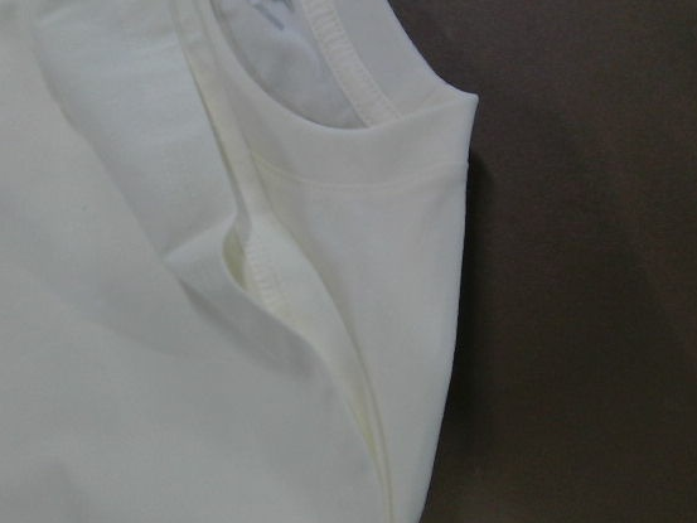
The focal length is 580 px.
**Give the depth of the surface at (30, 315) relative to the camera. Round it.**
The camera sees the surface at (30, 315) at a depth of 0.26 metres.

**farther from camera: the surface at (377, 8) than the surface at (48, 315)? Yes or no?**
No

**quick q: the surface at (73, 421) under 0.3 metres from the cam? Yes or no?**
Yes

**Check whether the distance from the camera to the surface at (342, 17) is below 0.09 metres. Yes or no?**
No

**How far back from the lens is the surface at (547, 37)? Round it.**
Measured from the camera, the surface at (547, 37) is 0.20 metres away.

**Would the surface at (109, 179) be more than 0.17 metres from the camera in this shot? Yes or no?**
Yes

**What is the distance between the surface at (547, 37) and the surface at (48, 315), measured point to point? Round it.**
The surface at (547, 37) and the surface at (48, 315) are 0.23 metres apart.

